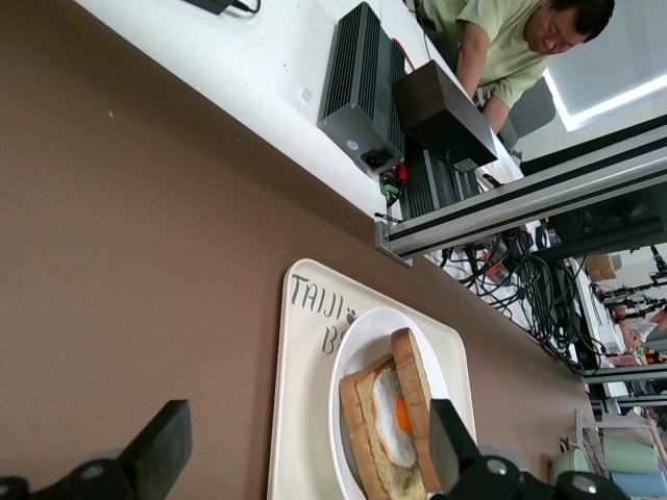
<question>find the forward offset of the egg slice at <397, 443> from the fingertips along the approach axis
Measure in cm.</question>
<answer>20.2 centimetres.</answer>
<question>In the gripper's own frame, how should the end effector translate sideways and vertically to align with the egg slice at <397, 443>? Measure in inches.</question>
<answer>2.6 inches to the right / 5.2 inches down.</answer>
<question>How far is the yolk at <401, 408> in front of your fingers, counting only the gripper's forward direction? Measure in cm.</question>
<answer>21.8 centimetres.</answer>
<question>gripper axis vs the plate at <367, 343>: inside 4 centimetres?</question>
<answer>No.</answer>
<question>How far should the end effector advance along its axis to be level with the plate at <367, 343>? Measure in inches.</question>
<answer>10.1 inches.</answer>
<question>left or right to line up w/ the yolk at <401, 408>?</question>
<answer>Right.</answer>
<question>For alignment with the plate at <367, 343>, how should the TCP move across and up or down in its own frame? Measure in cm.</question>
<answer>4.2 centimetres to the right / 5.4 centimetres down.</answer>
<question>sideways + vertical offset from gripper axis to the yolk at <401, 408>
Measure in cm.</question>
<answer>7.3 centimetres to the right / 10.7 centimetres down.</answer>
